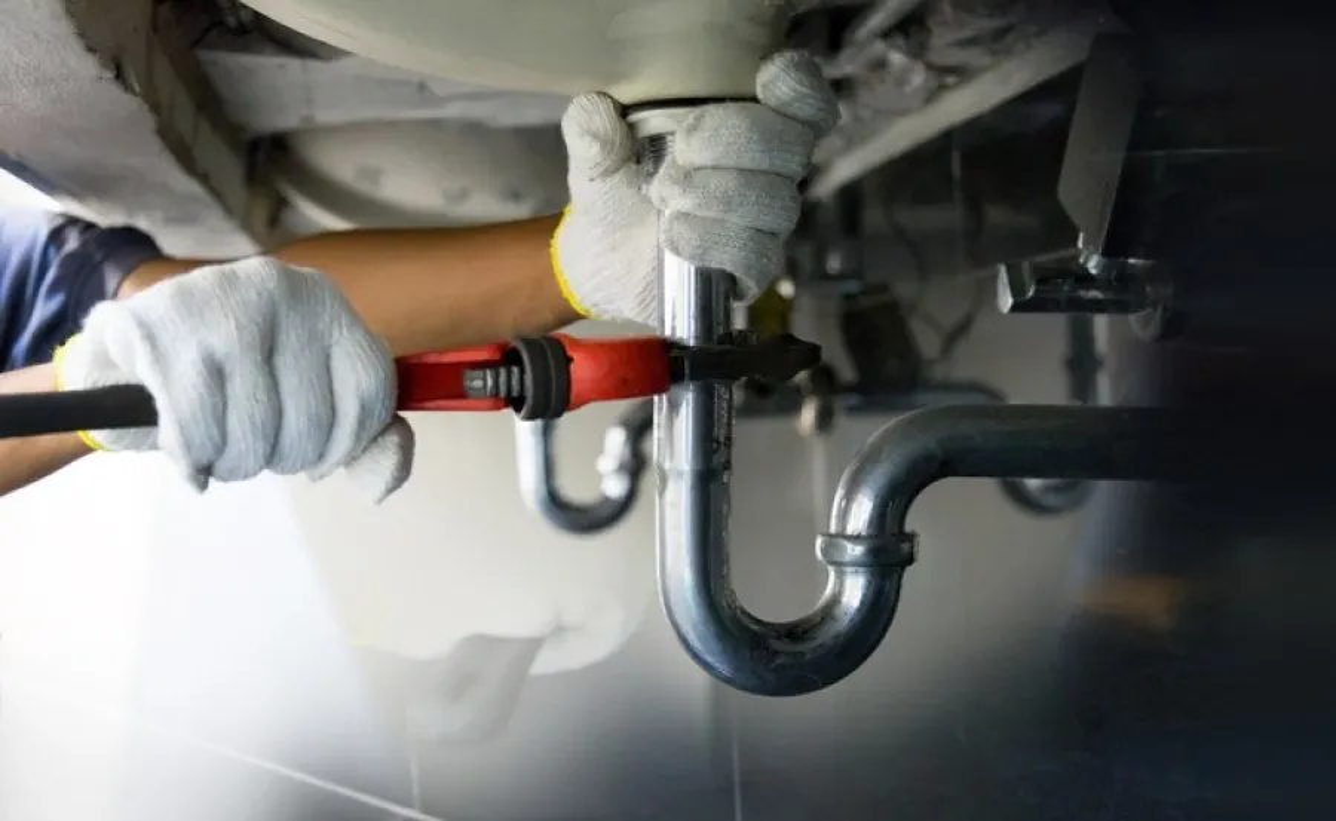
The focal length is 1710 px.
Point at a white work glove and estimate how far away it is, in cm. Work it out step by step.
Pixel: (248, 376)
Opposite edges: (79, 334), (411, 429)
Size in the image = sqrt((411 - 79)^2 + (429 - 334)^2) = 345 px
True size: about 14.4 cm
Depth = focal length * true size / size in the image = 1710 * 14.4 / 345 = 71.4 cm
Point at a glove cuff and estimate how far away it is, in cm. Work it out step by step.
Pixel: (63, 385)
Opposite edges: (58, 348), (91, 449)
Size in the image = sqrt((91 - 58)^2 + (449 - 348)^2) = 106 px
True size: about 4.6 cm
Depth = focal length * true size / size in the image = 1710 * 4.6 / 106 = 74.2 cm
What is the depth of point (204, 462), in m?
0.69
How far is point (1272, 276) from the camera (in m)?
0.78
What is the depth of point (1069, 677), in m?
1.02
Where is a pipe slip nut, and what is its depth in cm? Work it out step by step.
Pixel: (867, 550)
Opposite edges: (817, 550), (918, 550)
Size in the image = 918 - 817 = 101 px
True size: about 4.9 cm
Depth = focal length * true size / size in the image = 1710 * 4.9 / 101 = 83.0 cm
